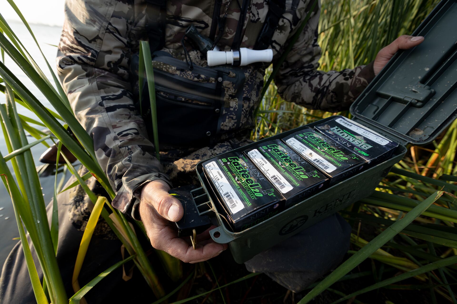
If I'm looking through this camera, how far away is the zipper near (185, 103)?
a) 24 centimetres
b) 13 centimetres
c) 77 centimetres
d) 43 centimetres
d

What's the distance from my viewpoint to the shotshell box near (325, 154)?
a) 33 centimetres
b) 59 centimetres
a

